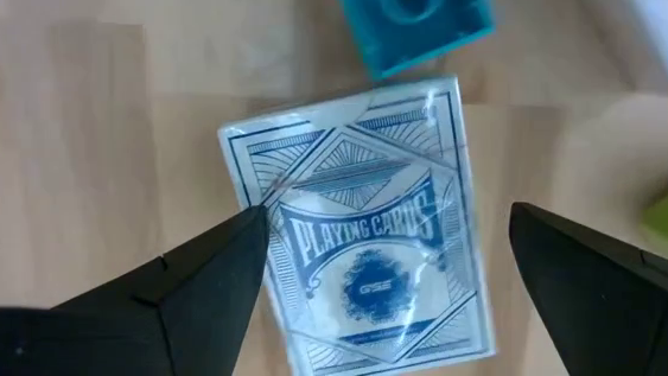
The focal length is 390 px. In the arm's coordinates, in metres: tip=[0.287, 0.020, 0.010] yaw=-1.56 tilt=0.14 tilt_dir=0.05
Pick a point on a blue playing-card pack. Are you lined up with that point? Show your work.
Blue playing-card pack: pixel (363, 234)
Going straight down, the gripper lands at: (398, 225)
Error right in the image ≈ -0.010 m
Error up in the image ≈ -0.003 m
Image right, in the arm's axes = (cos(yaw), sin(yaw)) = (cos(-1.56), sin(-1.56)) = (0.011, -1.000)
Image up, in the arm's axes = (-sin(yaw), cos(yaw)) = (1.000, 0.011)
Move = error right · image right + error up · image up = -0.010 · (0.011, -1.000) + (-0.003) · (1.000, 0.011) = (-0.003, 0.010) m
Target = tip + move = (0.287, 0.020) + (-0.003, 0.010) = (0.284, 0.030) m
Distance to move = √((-0.003)² + 0.010²) = 0.010 m
Lined up (within 0.02 m)? 0.010 < 0.02, so yes
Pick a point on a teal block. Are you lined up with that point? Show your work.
Teal block: pixel (412, 2)
Going straight down, the gripper lands at: (398, 225)
Error right in the image ≈ 0.002 m
Error up in the image ≈ 0.058 m
Image right, in the arm's axes = (cos(yaw), sin(yaw)) = (cos(-1.56), sin(-1.56)) = (0.011, -1.000)
Image up, in the arm's axes = (-sin(yaw), cos(yaw)) = (1.000, 0.011)
Move = error right · image right + error up · image up = 0.002 · (0.011, -1.000) + 0.058 · (1.000, 0.011) = (0.058, -0.001) m
Target = tip + move = (0.287, 0.020) + (0.058, -0.001) = (0.345, 0.019) m
Distance to move = √(0.058² + (-0.001)²) = 0.058 m
Lined up (within 0.02 m)? 0.058 ≥ 0.02, so no
